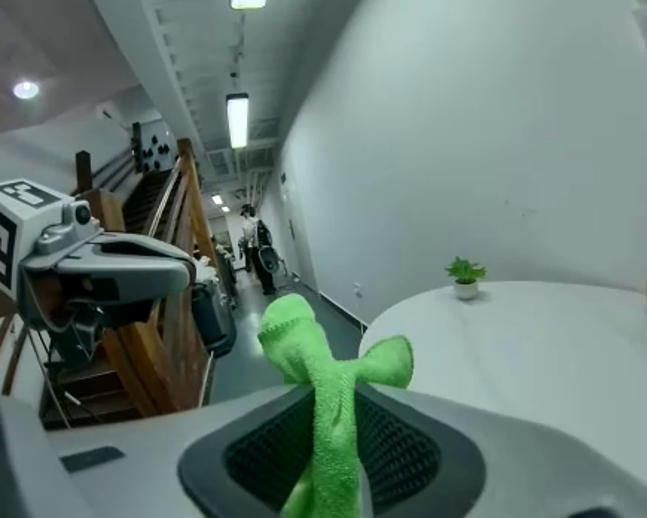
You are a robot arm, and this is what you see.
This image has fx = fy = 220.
Which is closer to where the photo was taken from, the green cloth at pixel [333, 389] or the surface at [446, 98]? Tell me briefly.

the green cloth at pixel [333, 389]

How far away does the surface at [225, 174] sit from the point where this was shot, in centimetres? Answer in a sentence.

Its depth is about 424 cm.

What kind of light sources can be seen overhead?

Bright white ceiling lights

Tell me how far into the scene the surface at [320, 82] sits, measured from the camera. Answer in centimetres. Answer in a sentence.

I'd estimate 155 cm.

Is the surface at [146, 119] set back farther from the camera than the surface at [277, 142]? Write 1 for yes and 0 for no.

1

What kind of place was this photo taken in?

It was taken indoors, in a hallway-like space with white walls and a wooden staircase.

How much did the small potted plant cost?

The photo can't show what the plant cost, so I can't tell.

